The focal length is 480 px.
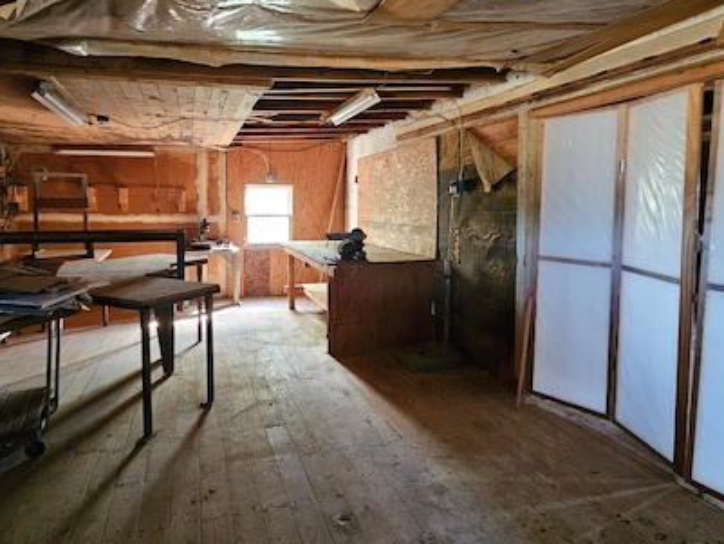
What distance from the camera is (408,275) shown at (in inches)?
183

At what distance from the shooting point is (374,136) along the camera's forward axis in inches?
240

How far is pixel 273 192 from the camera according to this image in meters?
7.24

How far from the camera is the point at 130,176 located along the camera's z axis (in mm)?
6450

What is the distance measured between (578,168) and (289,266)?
396 centimetres

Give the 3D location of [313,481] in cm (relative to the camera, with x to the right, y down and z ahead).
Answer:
(-25, 103, 247)

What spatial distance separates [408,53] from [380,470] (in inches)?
87.5

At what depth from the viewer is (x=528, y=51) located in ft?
8.50

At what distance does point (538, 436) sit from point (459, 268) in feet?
5.60

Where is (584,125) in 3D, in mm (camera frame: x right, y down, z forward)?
(1387, -929, 3030)

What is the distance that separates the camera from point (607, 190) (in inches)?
116

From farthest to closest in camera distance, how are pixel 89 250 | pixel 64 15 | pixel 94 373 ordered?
pixel 89 250 → pixel 94 373 → pixel 64 15

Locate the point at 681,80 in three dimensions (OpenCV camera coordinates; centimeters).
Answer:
(156, -94, 236)

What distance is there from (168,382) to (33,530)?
5.59 feet

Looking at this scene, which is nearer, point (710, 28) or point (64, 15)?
point (64, 15)

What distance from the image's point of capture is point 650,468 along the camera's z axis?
8.83ft

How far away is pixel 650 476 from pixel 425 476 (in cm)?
117

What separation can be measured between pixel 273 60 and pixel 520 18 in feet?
4.32

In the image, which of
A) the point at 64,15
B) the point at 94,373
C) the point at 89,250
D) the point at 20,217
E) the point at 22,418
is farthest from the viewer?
the point at 20,217

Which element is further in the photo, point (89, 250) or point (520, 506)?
point (89, 250)

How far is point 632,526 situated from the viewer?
221cm

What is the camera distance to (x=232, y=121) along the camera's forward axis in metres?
4.45

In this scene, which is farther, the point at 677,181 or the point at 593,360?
the point at 593,360
